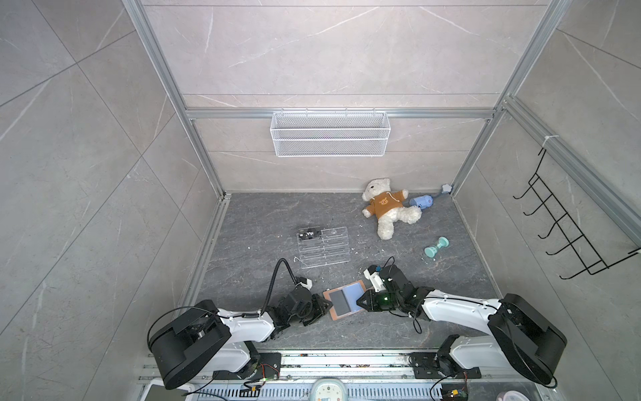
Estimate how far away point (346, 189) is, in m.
1.266
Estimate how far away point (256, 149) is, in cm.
106.8
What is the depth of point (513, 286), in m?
0.900
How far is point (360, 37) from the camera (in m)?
0.752
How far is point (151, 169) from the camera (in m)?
0.779
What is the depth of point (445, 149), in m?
1.084
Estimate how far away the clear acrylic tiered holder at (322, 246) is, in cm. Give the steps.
Physical size ≈ 15.1 cm
Opposite edges: (321, 227), (324, 264)
Size in pixels = sqrt((324 - 321)^2 + (264 - 227)^2) = 37 px
Focal length ≈ 240 px
Distance from the camera = focal length * physical size / size in pixels = 240 * 15.1 / 37 = 97.9 cm
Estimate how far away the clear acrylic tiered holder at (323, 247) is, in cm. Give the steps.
Physical size ≈ 20.5 cm
Opposite edges: (298, 249), (348, 245)
Size in pixels = sqrt((348 - 298)^2 + (249 - 245)^2) = 50 px
Distance from the camera = focal length * physical size / size in pixels = 240 * 20.5 / 50 = 98.4 cm
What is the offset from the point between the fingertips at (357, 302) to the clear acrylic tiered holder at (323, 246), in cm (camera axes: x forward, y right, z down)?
11.3, -12.0, -18.2
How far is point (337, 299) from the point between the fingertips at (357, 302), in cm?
7.2
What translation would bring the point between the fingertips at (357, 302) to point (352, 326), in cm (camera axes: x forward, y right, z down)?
-2.5, -2.1, 7.4
